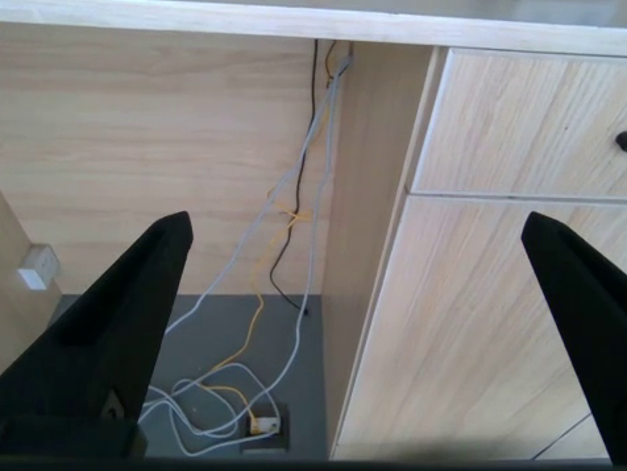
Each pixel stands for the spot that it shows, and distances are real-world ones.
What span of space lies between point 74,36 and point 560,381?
3.289 feet

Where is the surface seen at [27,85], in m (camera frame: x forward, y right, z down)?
(0.850, -0.541, -0.284)

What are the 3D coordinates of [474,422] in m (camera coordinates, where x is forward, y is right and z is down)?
(0.778, 0.293, 0.341)

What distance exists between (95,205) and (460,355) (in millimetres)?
896

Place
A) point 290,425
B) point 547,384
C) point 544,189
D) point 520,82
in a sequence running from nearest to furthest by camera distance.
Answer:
point 520,82, point 544,189, point 547,384, point 290,425

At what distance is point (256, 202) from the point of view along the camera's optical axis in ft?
3.440

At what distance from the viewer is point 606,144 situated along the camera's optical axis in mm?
392

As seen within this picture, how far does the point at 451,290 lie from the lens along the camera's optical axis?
0.521 meters

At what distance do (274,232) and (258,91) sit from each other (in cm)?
38.3

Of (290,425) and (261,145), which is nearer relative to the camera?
(261,145)

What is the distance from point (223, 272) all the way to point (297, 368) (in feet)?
1.099

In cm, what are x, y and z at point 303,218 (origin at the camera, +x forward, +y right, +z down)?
(108.1, -2.4, -3.8)

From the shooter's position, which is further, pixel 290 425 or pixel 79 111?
pixel 290 425

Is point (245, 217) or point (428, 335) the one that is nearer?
point (428, 335)

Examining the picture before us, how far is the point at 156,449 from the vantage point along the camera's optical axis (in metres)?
1.051

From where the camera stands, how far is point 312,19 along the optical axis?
319 millimetres

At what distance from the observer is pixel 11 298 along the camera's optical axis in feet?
3.504

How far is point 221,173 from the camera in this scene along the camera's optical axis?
0.993m

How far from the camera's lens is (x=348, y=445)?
84.9 centimetres

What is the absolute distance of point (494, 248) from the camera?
0.478m

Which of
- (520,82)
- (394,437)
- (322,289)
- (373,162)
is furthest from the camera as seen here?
(322,289)

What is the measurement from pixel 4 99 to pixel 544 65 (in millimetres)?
951

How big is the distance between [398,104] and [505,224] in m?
0.170
